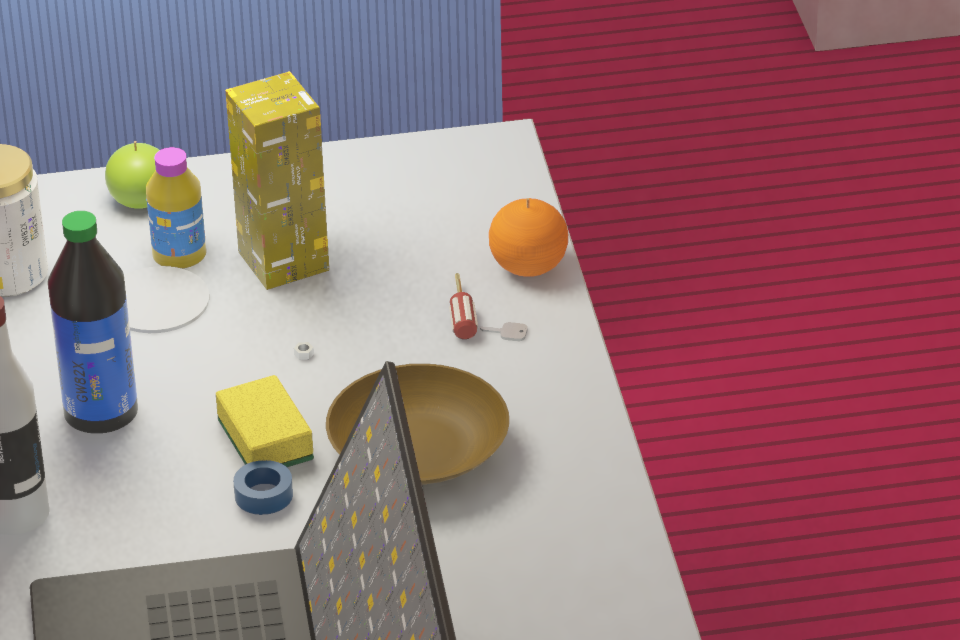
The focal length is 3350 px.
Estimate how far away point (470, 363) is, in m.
3.101
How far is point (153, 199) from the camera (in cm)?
318.3
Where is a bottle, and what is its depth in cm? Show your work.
Location: (175, 211)
Edge pixels: (169, 148), (180, 267)
Span in pixels = sqrt((180 - 169)^2 + (267 - 148)^2) = 120 px
Actual span: about 12.0 cm
Depth = focal length * actual span / span in pixels = 3350 * 12.0 / 120 = 335.0 cm
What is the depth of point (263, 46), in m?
3.604
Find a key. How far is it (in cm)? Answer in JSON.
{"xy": [509, 331], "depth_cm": 313.2}
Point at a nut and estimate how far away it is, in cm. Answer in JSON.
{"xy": [303, 350], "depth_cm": 312.0}
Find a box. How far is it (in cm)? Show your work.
Location: (278, 179)
Edge pixels: (270, 77), (287, 283)
Span in pixels = sqrt((287 - 270)^2 + (283 - 77)^2) = 207 px
Actual span: about 20.3 cm
Depth = focal length * actual span / span in pixels = 3350 * 20.3 / 207 = 328.5 cm
